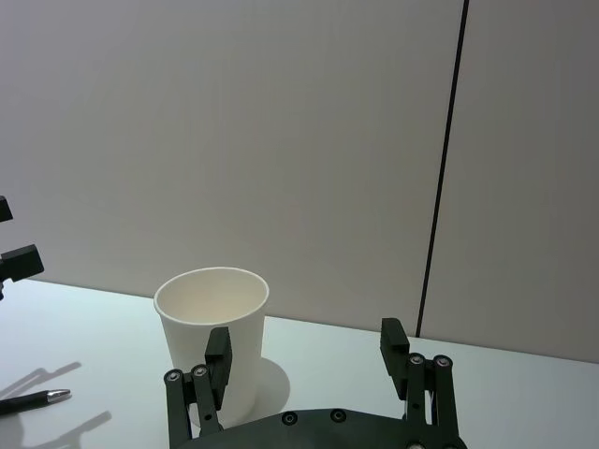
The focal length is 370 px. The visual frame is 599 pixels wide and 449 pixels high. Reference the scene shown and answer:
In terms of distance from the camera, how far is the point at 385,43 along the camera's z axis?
0.329m

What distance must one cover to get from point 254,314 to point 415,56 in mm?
262

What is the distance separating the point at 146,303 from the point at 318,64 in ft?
1.194

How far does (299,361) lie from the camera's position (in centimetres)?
38.6

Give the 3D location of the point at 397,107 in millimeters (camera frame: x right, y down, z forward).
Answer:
(94, -111, 345)

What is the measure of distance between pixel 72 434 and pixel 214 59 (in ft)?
1.201

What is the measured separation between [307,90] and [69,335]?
0.382 meters

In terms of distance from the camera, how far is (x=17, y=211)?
49.6 centimetres

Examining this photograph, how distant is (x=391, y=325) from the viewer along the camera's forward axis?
0.156 meters

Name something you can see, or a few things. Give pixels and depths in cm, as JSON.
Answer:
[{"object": "cup", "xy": [192, 327], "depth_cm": 25.5}]

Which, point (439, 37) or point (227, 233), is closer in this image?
point (439, 37)

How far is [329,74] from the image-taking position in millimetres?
349

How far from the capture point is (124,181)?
44.5 cm

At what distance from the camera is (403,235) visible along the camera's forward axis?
385 millimetres

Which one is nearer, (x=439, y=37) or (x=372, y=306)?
(x=439, y=37)

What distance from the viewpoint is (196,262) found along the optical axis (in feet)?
1.513

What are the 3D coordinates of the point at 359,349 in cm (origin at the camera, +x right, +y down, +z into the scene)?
(6.8, 13.6, 40.1)

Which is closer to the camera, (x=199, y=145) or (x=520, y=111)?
(x=520, y=111)
